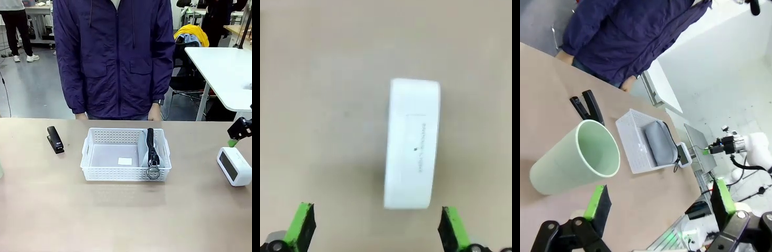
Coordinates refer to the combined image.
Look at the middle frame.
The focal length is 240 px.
Determine the length of the white clock at [412, 142].
Options: 6 cm | 14 cm
Answer: 14 cm
How wide does the hand have to open to take the white clock at [412, 142]?
Options: 5 cm | 7 cm | 4 cm
Answer: 5 cm
Could you estimate how far the white clock at [412, 142] is from the camera?
Options: 76 cm | 137 cm | 23 cm | 42 cm
Answer: 23 cm
